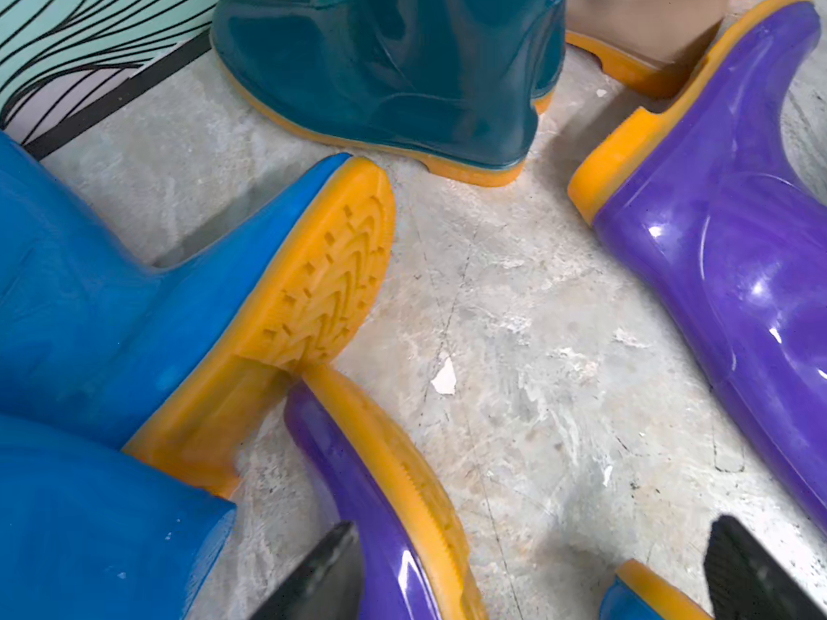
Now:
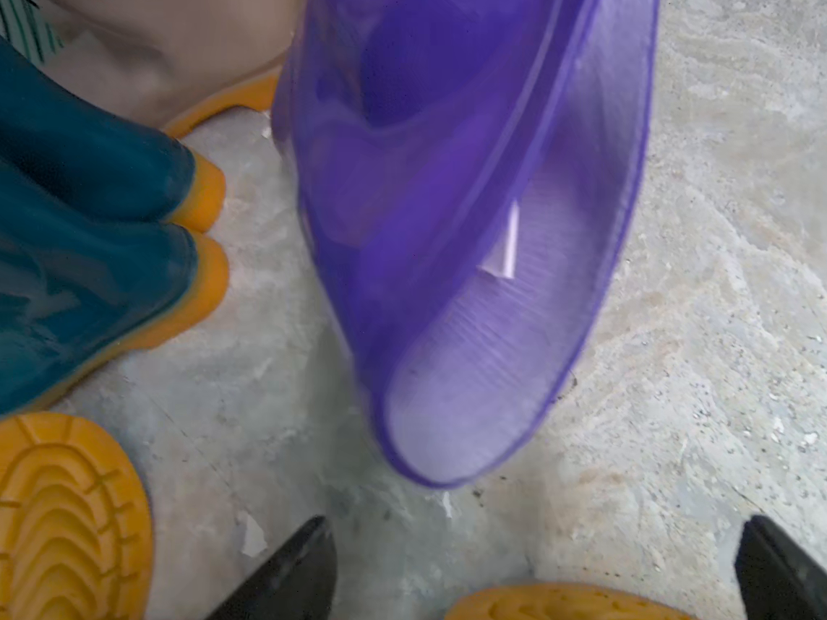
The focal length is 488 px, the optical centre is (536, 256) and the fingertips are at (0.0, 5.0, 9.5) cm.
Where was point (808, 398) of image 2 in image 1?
out of view
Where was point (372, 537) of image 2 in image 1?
[539, 453]
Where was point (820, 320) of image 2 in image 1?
out of view
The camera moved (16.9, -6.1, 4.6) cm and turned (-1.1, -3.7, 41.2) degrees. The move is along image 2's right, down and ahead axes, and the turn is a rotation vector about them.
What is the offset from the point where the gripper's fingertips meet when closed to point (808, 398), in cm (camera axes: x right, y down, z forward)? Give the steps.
Same point in image 1: out of view, so can't triangulate
Depth by eye ≈ 21.1 cm
Right of the camera ≈ 11.8 cm
Down from the camera ≈ 5.7 cm
From the fingertips = (right, down, depth) - fingertips = (11.8, 5.7, 21.1) - (0.0, 5.0, 9.5) = (11.8, 0.7, 11.6) cm
Between the fingers? no
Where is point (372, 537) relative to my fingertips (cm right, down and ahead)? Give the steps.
Same point in image 1: (539, 453)
Lens distortion: small
With the camera's turn undone = (539, 453) rotated by (1.1, 3.7, -41.2) degrees = (694, 383)
Shift in x = 694 - 372 = 322 px
Pixels from centre = 694 - 536 = 158 px
Depth = (focal length · move right - pixels from centre · move ahead) / shift = (488 · 16.9 - 158 · 4.6) / 322 = (8247.2 - 726.8) / 322 = 7520.4 / 322 = 23.4 cm
Right of the camera ≈ -7.8 cm
Down from the camera ≈ 12.6 cm
From the fingertips = (right, down, depth) - fingertips = (-7.8, 12.6, 23.4) - (0.0, 5.0, 9.5) = (-7.8, 7.6, 13.9) cm
Between the fingers? no
